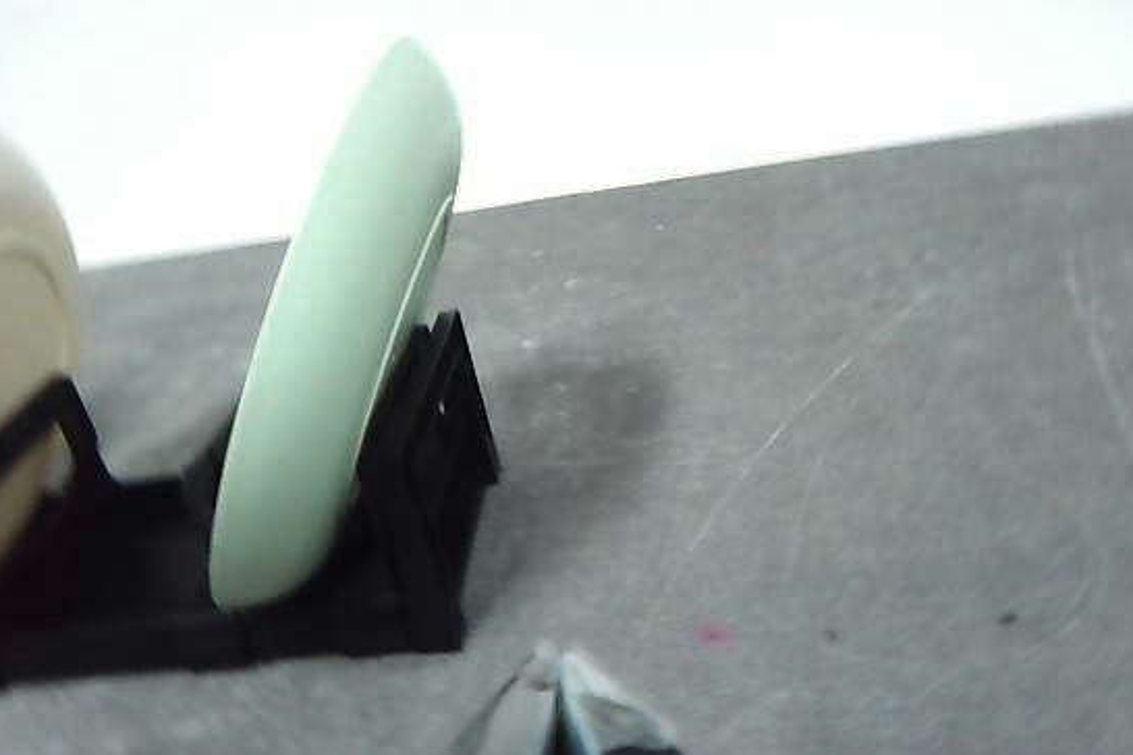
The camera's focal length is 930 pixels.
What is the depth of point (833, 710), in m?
0.271
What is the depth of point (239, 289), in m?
0.693
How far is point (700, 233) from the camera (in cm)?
61.6
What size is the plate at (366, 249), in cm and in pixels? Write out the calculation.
Actual size ≈ 17.7 cm
Opposite edges: (229, 606), (437, 71)
Size in the image = √((437 - 229)² + (606 - 71)²) = 574 px
